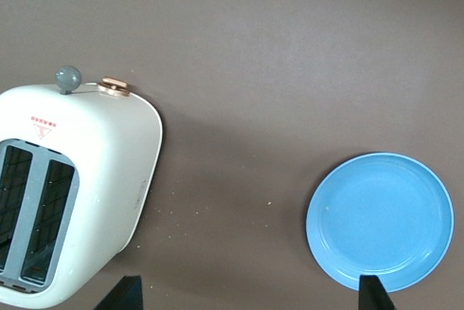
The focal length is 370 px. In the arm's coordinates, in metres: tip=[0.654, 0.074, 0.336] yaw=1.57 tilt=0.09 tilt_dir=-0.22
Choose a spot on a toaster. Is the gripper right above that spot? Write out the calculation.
Toaster: at (64, 158)
Where the gripper would land: (272, 146)
Gap right in the picture ≈ -0.191 m
Gap up in the picture ≈ 0.020 m, ignoring height (the point only appears below the landing spot because of the viewpoint)
Picture right, in the arm's axes = (cos(yaw), sin(yaw)) = (cos(1.57), sin(1.57)) = (0.001, 1.000)
Picture up, in the arm's axes = (-sin(yaw), cos(yaw)) = (-1.000, 0.001)
Move = gap right · picture right + gap up · picture up = -0.191 · (0.001, 1.000) + 0.020 · (-1.000, 0.001) = (-0.020, -0.191) m
Goal = tip + move = (0.654, 0.074) + (-0.020, -0.191) = (0.634, -0.117) m
Distance to move = √((-0.020)² + (-0.191)²) = 0.192 m
Lined up (within 0.02 m)? 0.192 ≥ 0.02, so no
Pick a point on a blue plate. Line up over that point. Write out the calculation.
Blue plate: at (380, 213)
Where the gripper would land: (272, 146)
Gap right in the picture ≈ 0.150 m
Gap up in the picture ≈ -0.097 m
Picture right, in the arm's axes = (cos(yaw), sin(yaw)) = (cos(1.57), sin(1.57)) = (0.001, 1.000)
Picture up, in the arm's axes = (-sin(yaw), cos(yaw)) = (-1.000, 0.001)
Move = gap right · picture right + gap up · picture up = 0.150 · (0.001, 1.000) + (-0.097) · (-1.000, 0.001) = (0.097, 0.150) m
Goal = tip + move = (0.654, 0.074) + (0.097, 0.150) = (0.751, 0.224) m
Distance to move = √(0.097² + 0.150²) = 0.179 m
Lined up before the move (within 0.02 m)? 0.179 ≥ 0.02, so no
